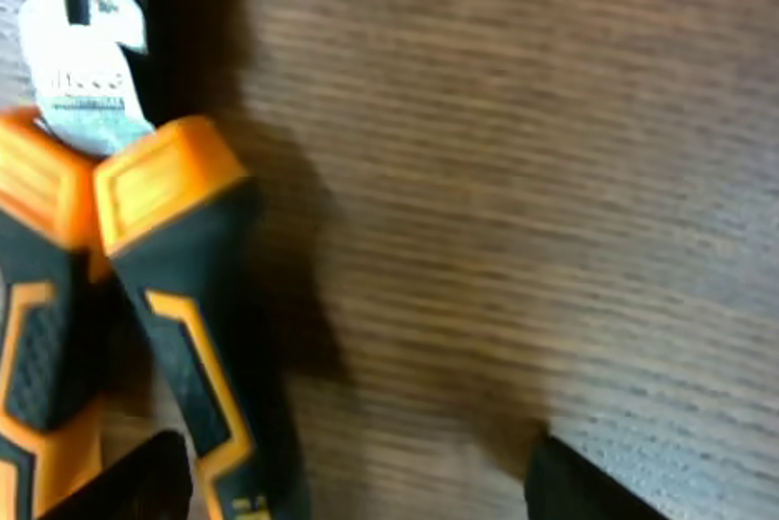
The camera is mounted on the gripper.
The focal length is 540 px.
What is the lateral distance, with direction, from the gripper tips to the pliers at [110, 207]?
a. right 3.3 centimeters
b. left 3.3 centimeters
b. left 3.3 centimeters
